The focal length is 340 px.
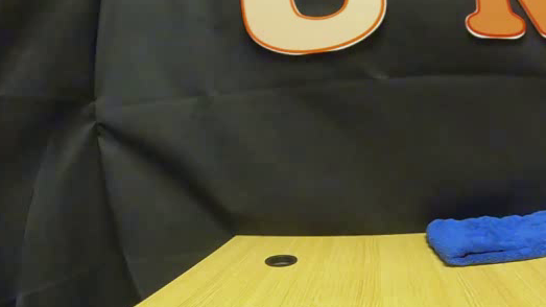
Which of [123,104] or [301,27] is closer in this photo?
[301,27]

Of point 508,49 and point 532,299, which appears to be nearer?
point 532,299

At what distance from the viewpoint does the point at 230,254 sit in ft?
1.994

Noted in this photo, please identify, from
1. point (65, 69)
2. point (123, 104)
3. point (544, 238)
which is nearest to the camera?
point (544, 238)

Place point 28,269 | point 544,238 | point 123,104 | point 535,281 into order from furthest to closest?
point 123,104
point 28,269
point 544,238
point 535,281

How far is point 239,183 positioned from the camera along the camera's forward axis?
2.207 feet

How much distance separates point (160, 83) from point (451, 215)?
0.663 m

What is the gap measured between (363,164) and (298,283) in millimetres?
277

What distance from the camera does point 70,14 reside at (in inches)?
22.23

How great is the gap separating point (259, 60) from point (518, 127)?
0.518m

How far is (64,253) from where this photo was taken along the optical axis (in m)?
0.534

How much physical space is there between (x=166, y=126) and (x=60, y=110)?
230 mm

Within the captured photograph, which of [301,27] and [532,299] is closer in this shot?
[532,299]

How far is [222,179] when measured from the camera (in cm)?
67.9

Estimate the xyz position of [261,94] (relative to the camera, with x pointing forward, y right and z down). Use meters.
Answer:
(0.640, -0.022, -0.130)

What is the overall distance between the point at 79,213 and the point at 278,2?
24.67 inches

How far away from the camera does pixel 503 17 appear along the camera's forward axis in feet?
1.498

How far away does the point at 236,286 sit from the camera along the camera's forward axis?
1.490 feet

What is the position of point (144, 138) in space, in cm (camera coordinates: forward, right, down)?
(67.0, -27.1, -3.9)

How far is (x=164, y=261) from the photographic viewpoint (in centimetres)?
70.2

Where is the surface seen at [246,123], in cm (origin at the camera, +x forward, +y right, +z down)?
(65.3, -5.1, -6.7)

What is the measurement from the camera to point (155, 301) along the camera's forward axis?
1.300 feet

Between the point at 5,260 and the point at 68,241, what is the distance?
0.156 m
